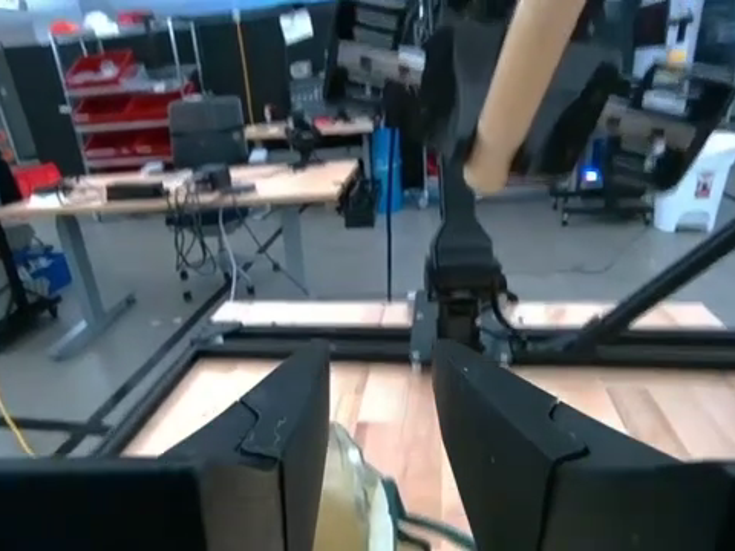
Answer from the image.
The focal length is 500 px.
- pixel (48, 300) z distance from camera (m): 2.81
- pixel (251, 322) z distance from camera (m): 0.78
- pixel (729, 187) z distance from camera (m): 4.06
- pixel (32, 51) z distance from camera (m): 4.42
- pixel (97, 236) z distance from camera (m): 4.15
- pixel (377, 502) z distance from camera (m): 0.27
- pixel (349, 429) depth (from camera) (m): 0.54
